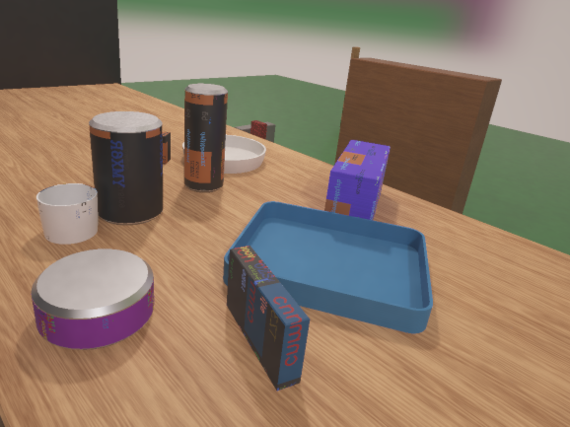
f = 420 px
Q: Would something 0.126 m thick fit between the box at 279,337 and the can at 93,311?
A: No
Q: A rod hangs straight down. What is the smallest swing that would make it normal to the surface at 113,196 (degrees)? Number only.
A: 90
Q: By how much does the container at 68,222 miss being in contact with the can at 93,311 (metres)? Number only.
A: 0.071
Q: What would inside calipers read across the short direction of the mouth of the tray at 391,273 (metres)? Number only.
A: 0.143
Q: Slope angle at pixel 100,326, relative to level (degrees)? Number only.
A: 90
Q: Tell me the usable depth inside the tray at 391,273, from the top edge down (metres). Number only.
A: 0.020
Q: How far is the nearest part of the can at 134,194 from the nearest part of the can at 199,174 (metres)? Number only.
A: 0.053
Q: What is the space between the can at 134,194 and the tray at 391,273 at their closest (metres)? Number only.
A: 0.108
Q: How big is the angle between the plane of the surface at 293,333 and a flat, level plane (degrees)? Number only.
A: 90
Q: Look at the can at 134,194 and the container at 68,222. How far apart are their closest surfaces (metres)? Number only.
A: 0.006
